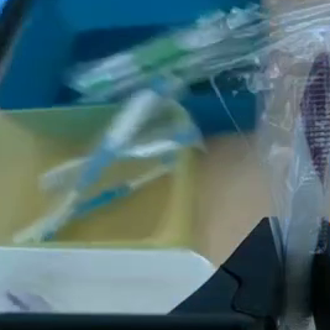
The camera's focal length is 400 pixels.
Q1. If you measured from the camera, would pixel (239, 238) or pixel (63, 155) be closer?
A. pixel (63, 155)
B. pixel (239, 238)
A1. B. pixel (239, 238)

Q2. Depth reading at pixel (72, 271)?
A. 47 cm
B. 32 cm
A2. B. 32 cm

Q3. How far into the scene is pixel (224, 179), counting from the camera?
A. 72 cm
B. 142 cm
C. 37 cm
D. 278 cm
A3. C. 37 cm

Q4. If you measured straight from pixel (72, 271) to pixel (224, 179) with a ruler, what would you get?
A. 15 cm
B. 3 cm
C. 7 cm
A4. A. 15 cm

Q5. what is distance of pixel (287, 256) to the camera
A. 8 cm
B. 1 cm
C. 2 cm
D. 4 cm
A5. A. 8 cm

